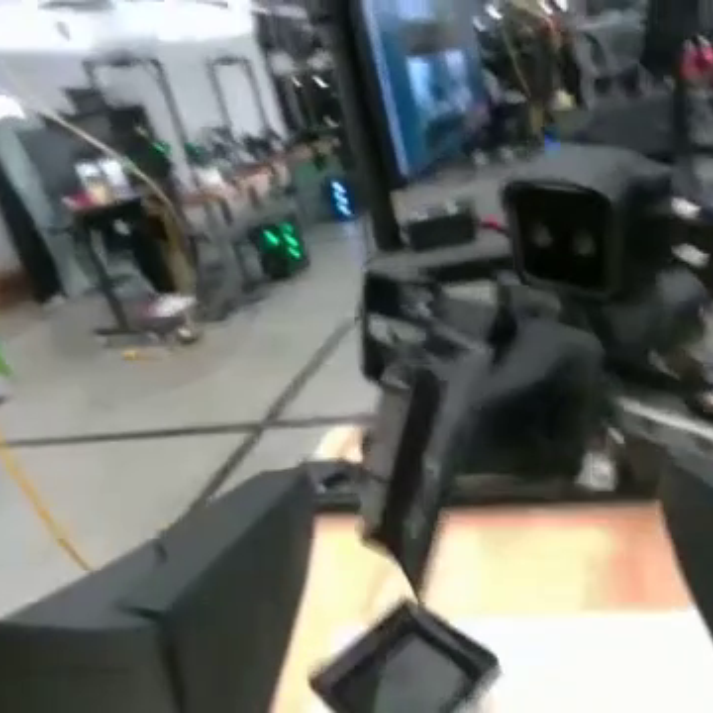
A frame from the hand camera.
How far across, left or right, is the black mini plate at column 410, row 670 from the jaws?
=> 1.6 cm left
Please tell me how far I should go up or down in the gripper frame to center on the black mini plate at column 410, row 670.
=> 16.9 cm down
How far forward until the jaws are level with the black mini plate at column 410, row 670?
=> 12.2 cm
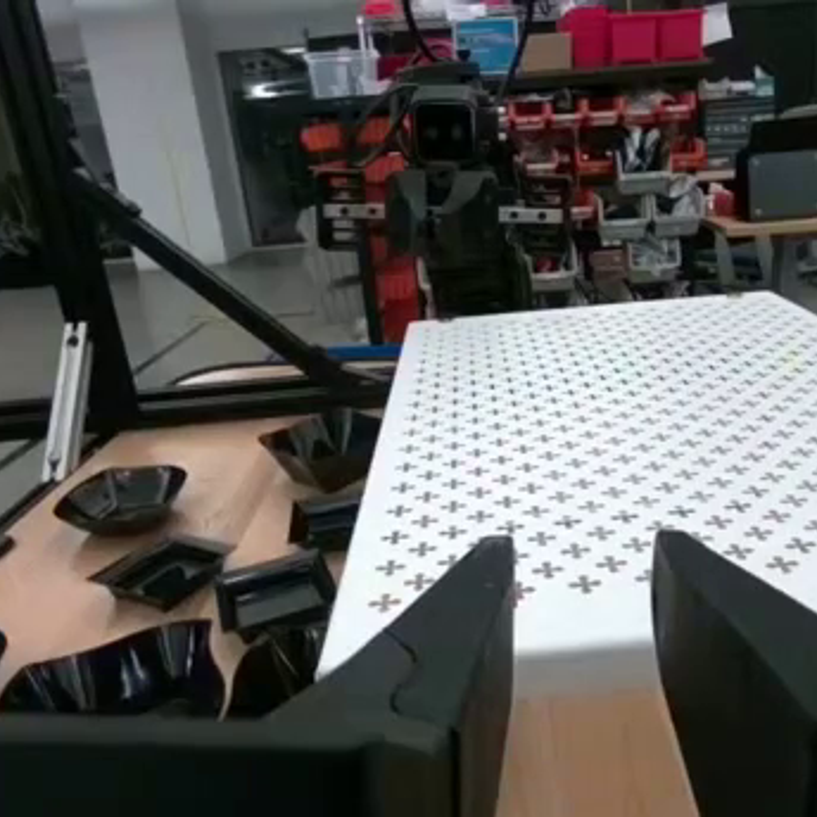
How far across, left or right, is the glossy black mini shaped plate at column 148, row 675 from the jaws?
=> 17.1 cm left
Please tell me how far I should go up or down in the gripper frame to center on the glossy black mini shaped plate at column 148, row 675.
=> 16.7 cm down
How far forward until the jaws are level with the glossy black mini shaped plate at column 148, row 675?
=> 18.9 cm
